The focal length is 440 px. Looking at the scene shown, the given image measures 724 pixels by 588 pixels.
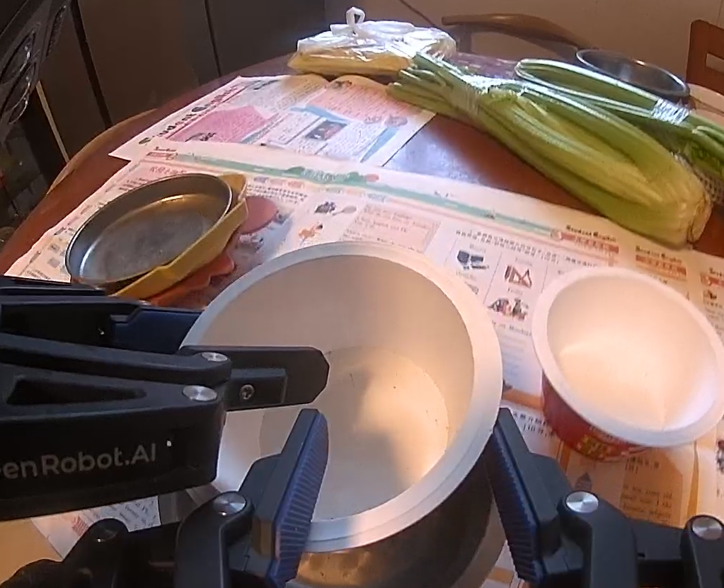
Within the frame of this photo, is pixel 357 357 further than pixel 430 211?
No

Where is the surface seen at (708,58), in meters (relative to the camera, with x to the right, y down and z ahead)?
(0.875, -0.635, 0.733)

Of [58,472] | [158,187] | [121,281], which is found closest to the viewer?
[58,472]

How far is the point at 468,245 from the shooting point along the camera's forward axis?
0.994 feet

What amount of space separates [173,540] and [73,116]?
167.5 centimetres

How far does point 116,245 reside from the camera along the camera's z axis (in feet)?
1.014

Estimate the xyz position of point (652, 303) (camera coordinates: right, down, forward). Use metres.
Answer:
(0.158, 0.004, 0.199)

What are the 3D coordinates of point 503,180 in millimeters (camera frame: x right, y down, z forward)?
(125, -102, 365)

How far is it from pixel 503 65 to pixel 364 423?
2.220 ft

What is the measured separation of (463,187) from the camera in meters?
0.358

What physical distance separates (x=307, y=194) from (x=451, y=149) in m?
0.153

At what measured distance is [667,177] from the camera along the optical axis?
26.4cm

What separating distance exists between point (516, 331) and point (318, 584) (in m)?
0.178

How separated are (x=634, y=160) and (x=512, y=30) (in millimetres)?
1065

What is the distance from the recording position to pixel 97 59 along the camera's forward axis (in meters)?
0.980

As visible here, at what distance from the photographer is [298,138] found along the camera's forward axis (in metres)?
0.450

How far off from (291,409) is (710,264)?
0.340 m

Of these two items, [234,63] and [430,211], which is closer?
[430,211]

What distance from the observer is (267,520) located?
0.241 feet

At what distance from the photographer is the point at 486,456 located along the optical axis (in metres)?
0.104

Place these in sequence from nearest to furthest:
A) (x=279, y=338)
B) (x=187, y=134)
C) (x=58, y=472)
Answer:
(x=58, y=472)
(x=279, y=338)
(x=187, y=134)

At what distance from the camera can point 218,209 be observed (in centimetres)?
31.5

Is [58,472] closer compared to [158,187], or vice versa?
[58,472]
